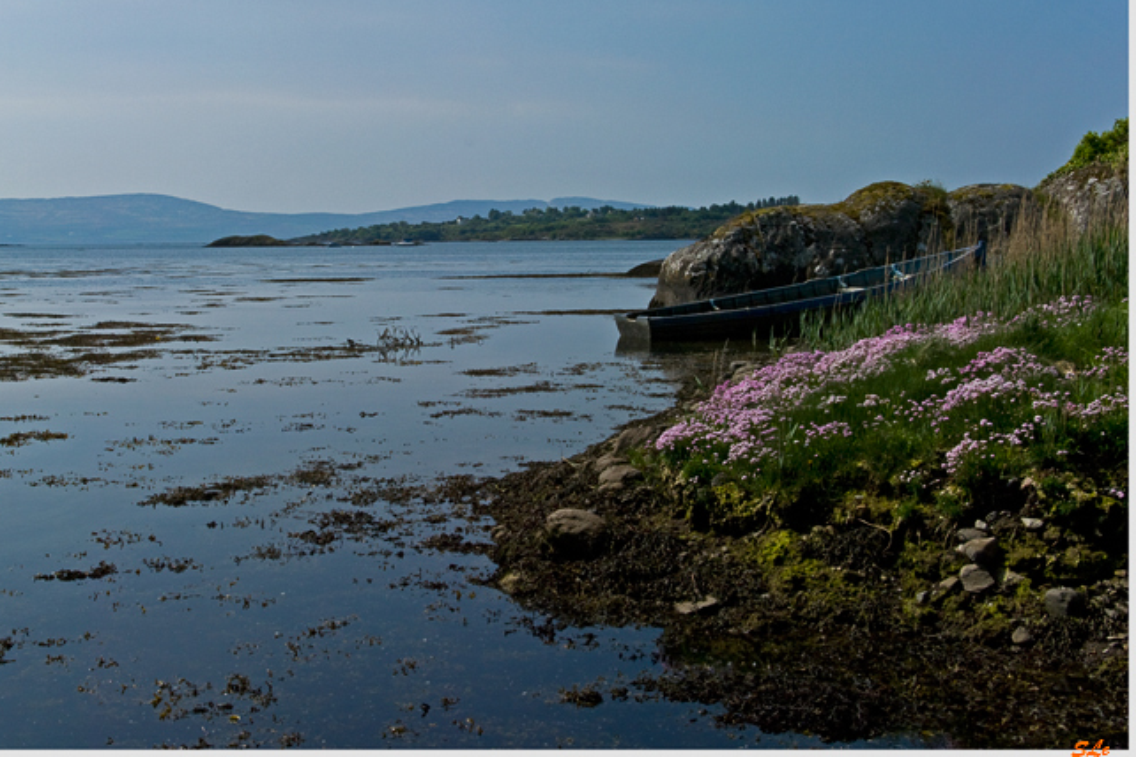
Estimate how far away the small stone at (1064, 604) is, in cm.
661.7
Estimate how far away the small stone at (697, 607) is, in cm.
751.0
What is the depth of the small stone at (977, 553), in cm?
710.9
